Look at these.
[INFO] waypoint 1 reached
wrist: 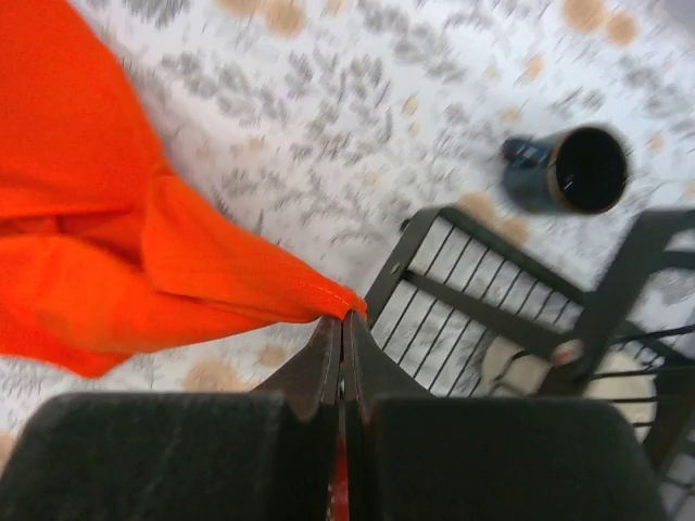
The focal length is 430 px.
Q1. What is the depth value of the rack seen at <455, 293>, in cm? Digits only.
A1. 20.9

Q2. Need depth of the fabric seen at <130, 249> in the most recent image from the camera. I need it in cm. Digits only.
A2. 29.8

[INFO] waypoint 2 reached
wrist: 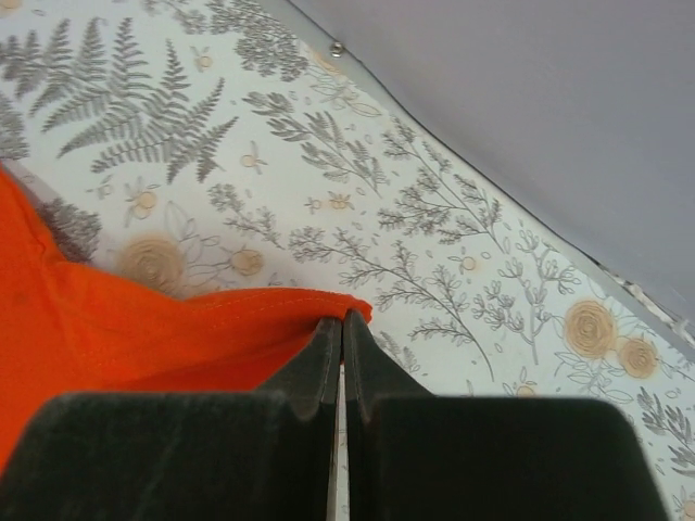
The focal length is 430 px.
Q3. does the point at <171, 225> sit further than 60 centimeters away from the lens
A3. No.

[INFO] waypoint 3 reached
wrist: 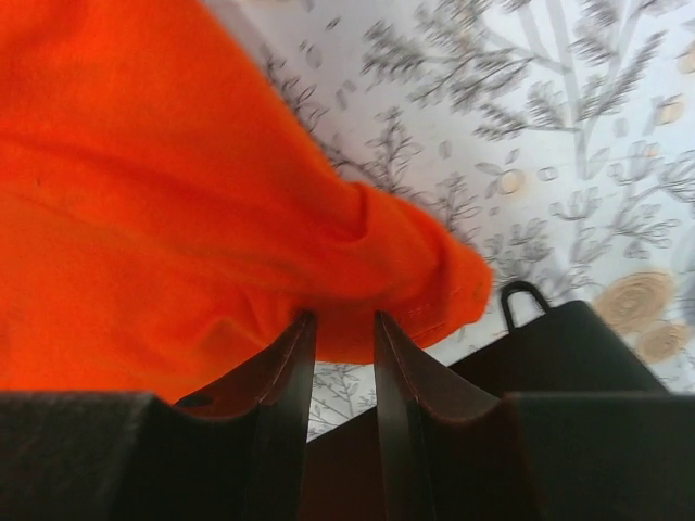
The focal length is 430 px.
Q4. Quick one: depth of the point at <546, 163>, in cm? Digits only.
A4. 14.5

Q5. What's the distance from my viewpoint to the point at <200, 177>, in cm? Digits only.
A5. 12.9

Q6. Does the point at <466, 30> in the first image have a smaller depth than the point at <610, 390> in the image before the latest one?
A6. No.

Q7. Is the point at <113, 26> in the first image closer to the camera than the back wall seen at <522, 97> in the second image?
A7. No.

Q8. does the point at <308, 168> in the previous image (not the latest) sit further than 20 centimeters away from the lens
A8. Yes.

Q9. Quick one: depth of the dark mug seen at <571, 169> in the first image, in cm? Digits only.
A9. 34.5

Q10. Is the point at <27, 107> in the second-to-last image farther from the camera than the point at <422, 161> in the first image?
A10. No.

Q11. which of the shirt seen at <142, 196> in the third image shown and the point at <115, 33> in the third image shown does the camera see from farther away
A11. shirt seen at <142, 196> in the third image shown

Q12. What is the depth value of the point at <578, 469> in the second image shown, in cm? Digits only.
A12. 3.0

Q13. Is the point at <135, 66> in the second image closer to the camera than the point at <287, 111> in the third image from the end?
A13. Yes.

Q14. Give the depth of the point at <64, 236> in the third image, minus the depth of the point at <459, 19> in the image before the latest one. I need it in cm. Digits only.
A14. -9.5

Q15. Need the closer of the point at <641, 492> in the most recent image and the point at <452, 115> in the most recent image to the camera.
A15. point at <641, 492> in the most recent image

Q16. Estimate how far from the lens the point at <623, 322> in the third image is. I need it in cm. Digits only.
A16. 19.8

